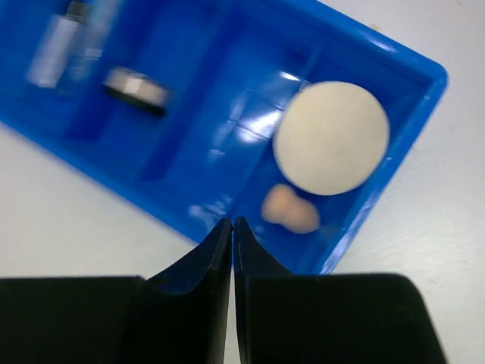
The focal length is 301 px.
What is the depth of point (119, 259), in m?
0.329
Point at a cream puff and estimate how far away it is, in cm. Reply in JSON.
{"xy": [291, 209], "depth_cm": 26.7}
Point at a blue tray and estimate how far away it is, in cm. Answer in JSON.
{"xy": [421, 69], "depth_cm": 20.0}
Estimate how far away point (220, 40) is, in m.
0.259
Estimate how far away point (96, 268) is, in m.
0.333
